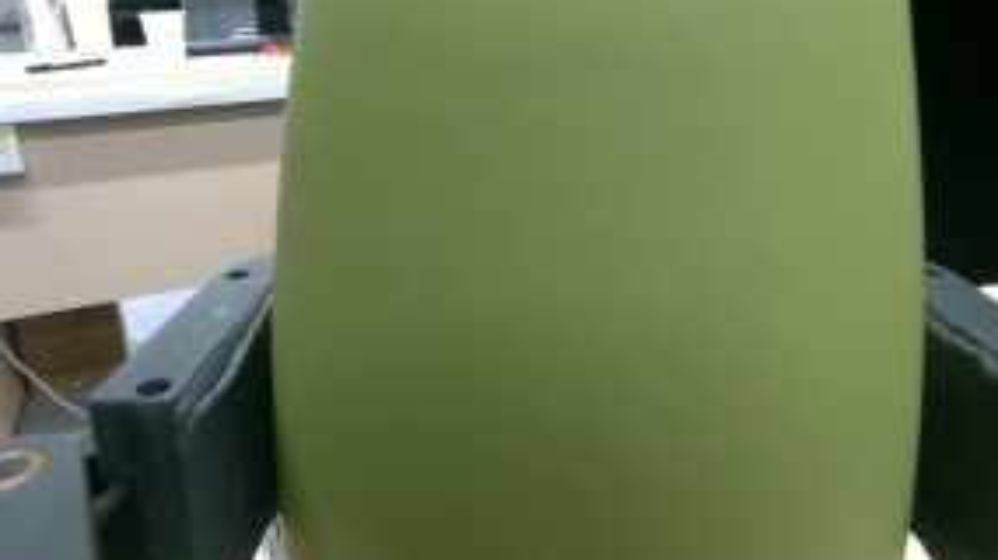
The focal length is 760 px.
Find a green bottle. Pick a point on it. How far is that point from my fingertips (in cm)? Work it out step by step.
Where the fingertips would meet: at (579, 289), depth ≈ 11.4 cm
Green bottle: at (600, 316), depth ≈ 6.2 cm
Ahead = object depth − fingertip depth = 6.2 − 11.4 = -5.2 cm
Right of the fingertips ≈ -0.3 cm
Down from the fingertips ≈ -0.1 cm
Distance = √(ahead² + right² + down²) = √((-5.2)² + (-0.3)² + (-0.1)²) = 5.2 cm
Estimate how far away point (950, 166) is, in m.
1.384
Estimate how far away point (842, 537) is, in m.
0.067
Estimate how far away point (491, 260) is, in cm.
6.3
